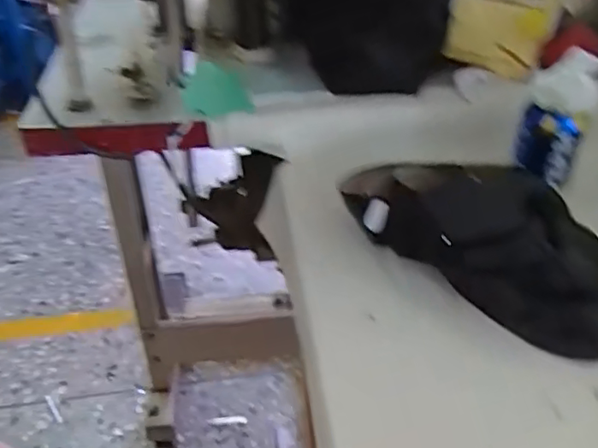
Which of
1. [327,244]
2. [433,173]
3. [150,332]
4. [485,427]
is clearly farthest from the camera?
[150,332]

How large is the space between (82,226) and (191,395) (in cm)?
70.2

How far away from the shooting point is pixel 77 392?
1.340 metres

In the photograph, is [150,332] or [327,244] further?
[150,332]

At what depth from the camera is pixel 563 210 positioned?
54.2 centimetres

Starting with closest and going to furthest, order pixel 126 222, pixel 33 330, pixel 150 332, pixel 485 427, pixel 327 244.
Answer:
pixel 485 427 → pixel 327 244 → pixel 126 222 → pixel 150 332 → pixel 33 330

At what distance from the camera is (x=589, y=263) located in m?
0.521

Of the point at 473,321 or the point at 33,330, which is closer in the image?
the point at 473,321

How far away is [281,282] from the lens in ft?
5.121

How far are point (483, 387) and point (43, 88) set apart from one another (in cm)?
56.0

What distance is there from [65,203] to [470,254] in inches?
63.10

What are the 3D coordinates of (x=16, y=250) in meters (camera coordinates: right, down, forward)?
(-0.770, 0.071, 1.697)

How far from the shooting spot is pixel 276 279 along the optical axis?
159.8cm

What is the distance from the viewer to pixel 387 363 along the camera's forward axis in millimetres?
530

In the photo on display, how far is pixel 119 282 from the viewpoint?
160.2cm

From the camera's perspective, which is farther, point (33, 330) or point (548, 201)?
point (33, 330)

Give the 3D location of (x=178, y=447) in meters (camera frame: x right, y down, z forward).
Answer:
(-0.243, 0.451, 1.241)

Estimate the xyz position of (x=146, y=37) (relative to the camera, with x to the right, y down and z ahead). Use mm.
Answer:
(-215, -264, 871)

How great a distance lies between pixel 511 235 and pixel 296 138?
0.296m

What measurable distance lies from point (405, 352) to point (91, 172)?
1623 millimetres

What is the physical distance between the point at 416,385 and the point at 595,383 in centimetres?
14.1

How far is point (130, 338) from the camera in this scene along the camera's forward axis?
1456mm

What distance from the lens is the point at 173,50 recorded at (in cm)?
85.3
